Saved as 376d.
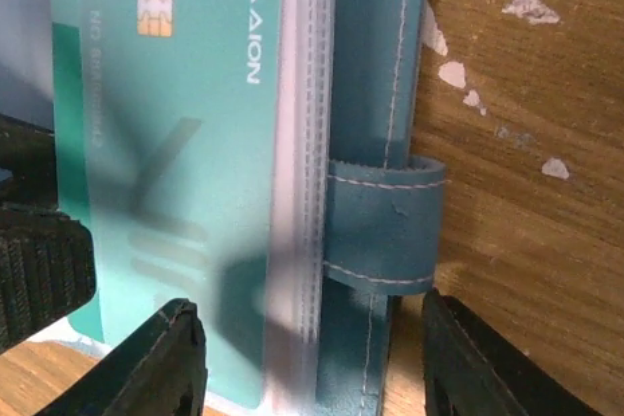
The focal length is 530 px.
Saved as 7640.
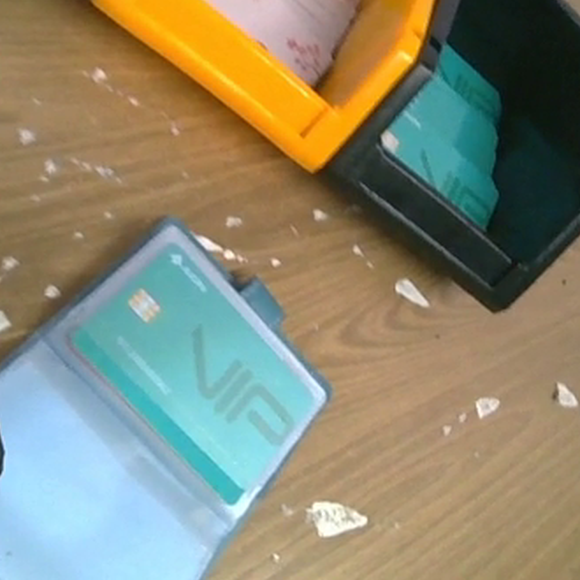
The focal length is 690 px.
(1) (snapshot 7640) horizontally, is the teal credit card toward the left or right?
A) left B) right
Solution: A
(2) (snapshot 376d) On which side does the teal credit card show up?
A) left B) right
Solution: A
